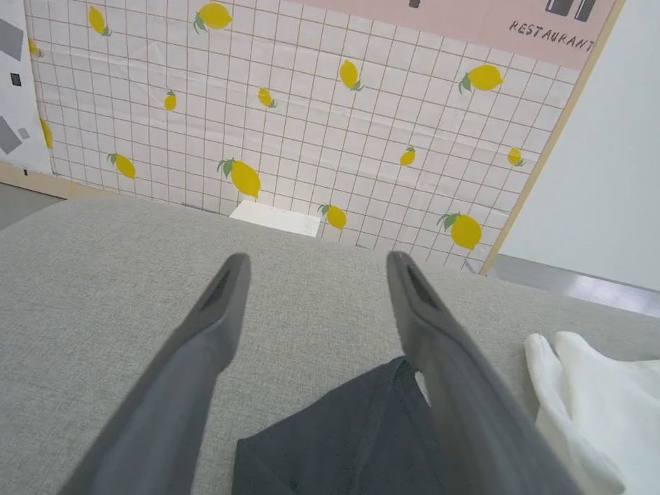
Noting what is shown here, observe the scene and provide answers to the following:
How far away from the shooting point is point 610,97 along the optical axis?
3.000ft

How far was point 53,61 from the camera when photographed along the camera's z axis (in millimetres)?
780

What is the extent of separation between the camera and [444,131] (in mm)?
809

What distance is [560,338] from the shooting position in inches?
12.70

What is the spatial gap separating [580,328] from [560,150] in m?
0.80

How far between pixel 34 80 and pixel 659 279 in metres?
1.94

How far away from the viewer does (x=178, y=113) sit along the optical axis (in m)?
0.83

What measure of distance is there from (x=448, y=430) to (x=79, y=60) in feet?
3.50

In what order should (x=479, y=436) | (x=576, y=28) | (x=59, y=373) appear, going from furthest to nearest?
(x=576, y=28) → (x=59, y=373) → (x=479, y=436)

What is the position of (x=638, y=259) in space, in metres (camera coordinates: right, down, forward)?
(0.977, 0.038, 1.140)

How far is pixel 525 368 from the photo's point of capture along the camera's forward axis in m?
0.30

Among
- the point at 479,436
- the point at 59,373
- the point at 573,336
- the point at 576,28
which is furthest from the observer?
the point at 576,28

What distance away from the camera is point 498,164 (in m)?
0.84

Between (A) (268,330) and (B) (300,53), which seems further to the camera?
(B) (300,53)

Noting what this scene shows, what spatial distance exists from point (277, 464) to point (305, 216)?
0.78 meters

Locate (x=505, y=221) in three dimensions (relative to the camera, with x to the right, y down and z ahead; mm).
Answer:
(441, -66, 908)

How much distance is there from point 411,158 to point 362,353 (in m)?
0.67

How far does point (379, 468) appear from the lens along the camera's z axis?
201 mm

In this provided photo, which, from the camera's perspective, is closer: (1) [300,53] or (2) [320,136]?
(1) [300,53]

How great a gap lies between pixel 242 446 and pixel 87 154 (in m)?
1.01

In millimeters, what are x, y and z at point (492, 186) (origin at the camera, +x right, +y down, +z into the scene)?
(391, -150, 865)

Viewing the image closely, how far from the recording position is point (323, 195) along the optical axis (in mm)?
912

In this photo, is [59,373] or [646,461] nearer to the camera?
[59,373]
